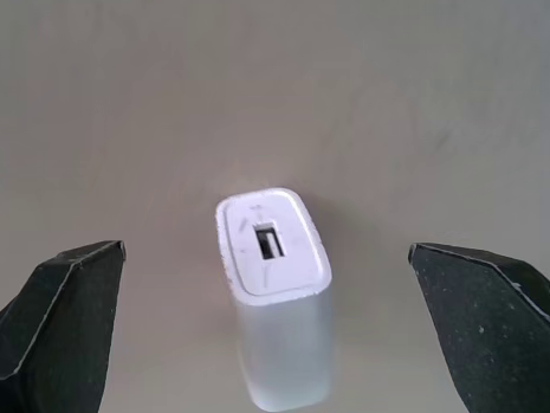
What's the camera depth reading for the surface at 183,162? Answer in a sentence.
Its depth is about 11.5 cm.
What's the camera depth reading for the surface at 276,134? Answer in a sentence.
Its depth is about 11.7 cm.
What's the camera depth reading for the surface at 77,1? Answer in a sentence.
Its depth is about 8.7 cm.
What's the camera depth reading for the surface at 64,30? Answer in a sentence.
Its depth is about 8.9 cm.
